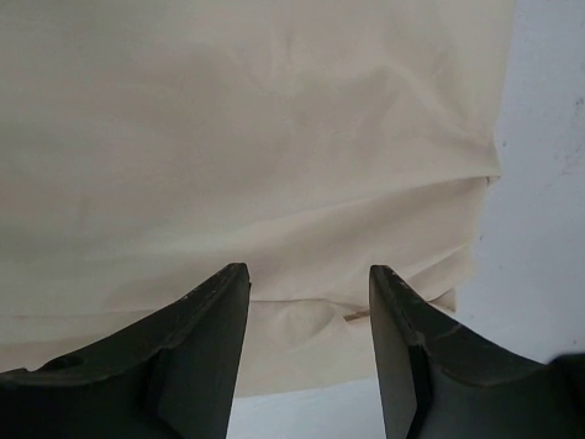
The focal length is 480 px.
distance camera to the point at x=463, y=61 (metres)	0.27
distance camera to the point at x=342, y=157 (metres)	0.26
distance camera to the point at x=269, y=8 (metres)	0.22
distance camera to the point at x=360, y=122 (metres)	0.26
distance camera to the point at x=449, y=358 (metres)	0.07
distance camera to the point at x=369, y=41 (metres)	0.25
